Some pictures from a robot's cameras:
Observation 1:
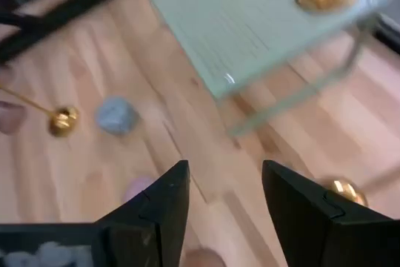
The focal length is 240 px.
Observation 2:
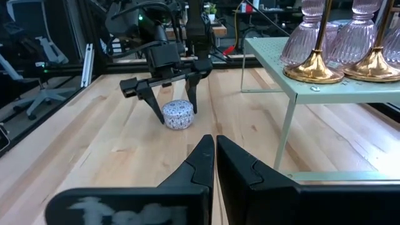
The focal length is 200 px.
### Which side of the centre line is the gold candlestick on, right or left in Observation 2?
right

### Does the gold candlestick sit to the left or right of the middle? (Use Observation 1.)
left

